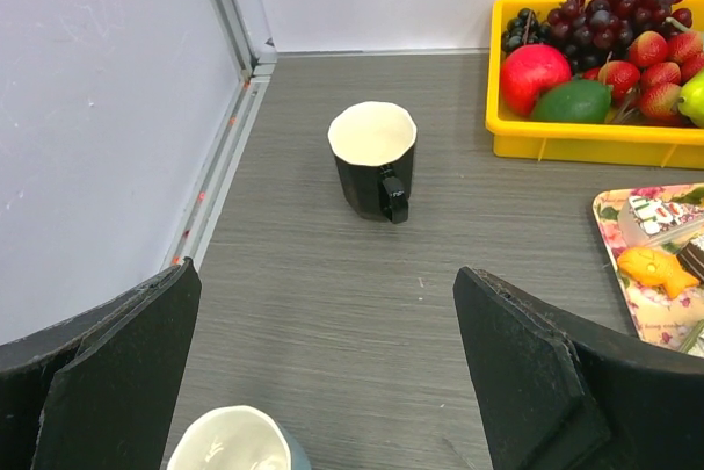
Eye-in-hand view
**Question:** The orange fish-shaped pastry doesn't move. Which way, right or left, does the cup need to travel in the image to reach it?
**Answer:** right

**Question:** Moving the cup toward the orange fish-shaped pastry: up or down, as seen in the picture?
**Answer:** down

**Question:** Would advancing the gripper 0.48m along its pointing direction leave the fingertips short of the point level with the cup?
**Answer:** No

